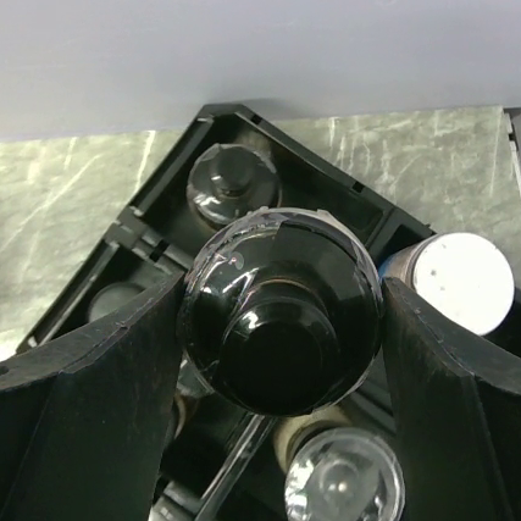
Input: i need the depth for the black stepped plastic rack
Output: The depth is 32.9 cm.
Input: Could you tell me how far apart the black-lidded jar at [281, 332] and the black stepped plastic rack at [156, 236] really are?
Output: My estimate is 24.7 cm.
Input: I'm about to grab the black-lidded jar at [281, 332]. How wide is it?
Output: 5.4 cm or so.
